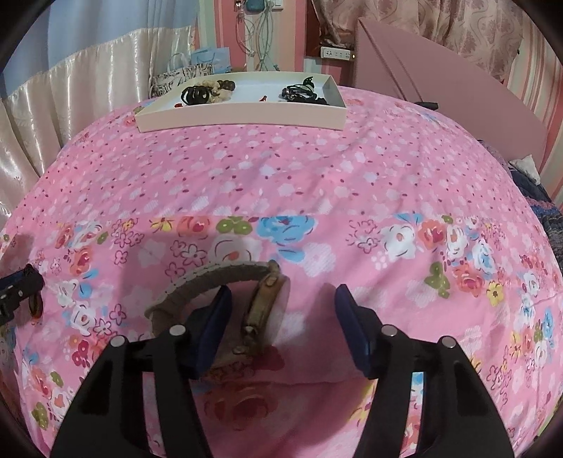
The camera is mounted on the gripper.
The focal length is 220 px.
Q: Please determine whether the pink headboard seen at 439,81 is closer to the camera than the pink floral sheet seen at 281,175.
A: no
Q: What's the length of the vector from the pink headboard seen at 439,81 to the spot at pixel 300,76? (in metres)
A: 0.936 metres
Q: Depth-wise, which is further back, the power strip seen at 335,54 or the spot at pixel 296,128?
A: the power strip seen at 335,54
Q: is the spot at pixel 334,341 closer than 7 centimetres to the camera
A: no
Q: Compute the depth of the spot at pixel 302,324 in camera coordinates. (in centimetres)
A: 11.5 centimetres
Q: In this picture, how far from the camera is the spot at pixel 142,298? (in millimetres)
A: 119 millimetres
